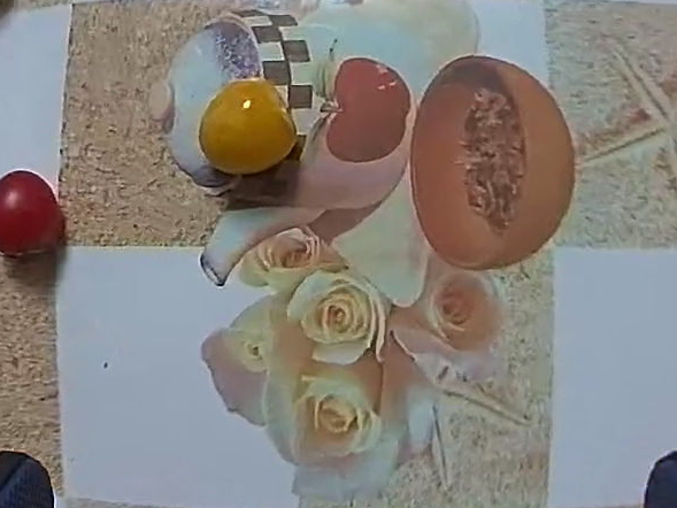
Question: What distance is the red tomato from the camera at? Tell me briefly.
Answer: Its depth is about 15.7 centimetres.

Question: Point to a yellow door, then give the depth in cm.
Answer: No yellow door in view, so I can't say.

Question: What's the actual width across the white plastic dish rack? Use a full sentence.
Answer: I'd need a view that shows the white plastic dish rack, and this one doesn't.

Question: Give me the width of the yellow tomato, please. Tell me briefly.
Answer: Looks like 2.2 centimetres.

